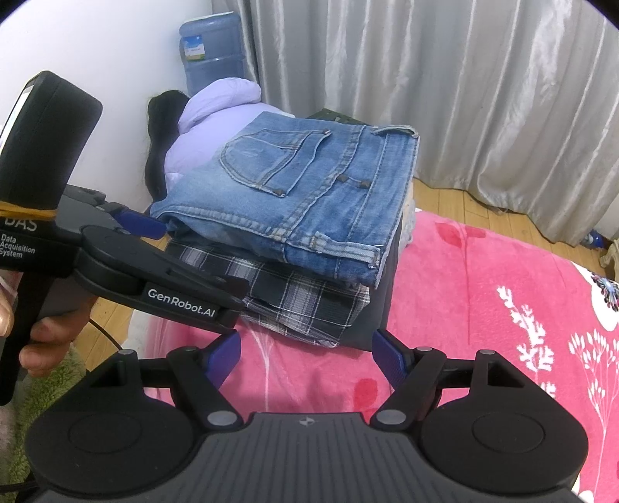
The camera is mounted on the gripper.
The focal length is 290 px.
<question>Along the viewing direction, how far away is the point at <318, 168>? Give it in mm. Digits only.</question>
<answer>256</answer>
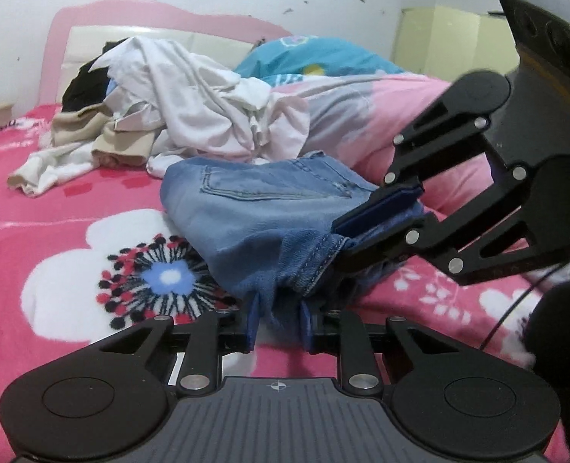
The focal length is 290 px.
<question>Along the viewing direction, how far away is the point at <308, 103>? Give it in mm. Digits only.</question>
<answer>548</answer>
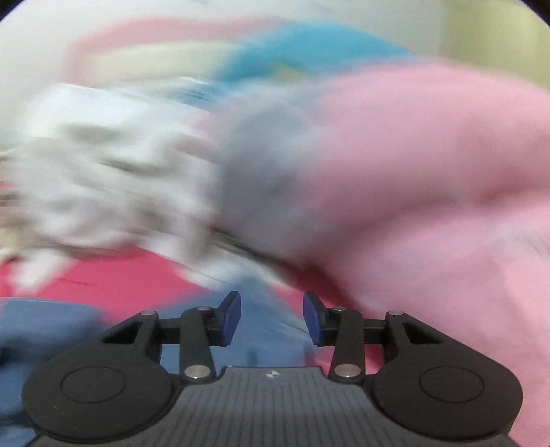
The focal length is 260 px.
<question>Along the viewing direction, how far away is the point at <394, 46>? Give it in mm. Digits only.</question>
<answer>316</answer>
